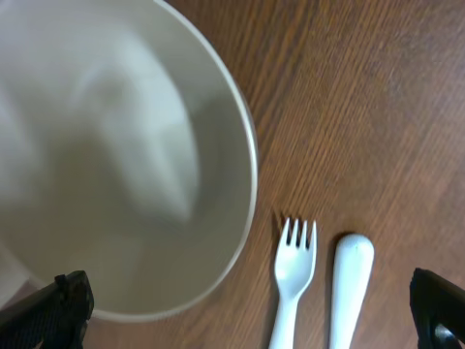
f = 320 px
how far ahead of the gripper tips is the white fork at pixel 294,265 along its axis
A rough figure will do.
Around 0.09 m
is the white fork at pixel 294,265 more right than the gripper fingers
Yep
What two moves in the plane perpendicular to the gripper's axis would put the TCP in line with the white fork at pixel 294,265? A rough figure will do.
0.03 m right, then 0.07 m down
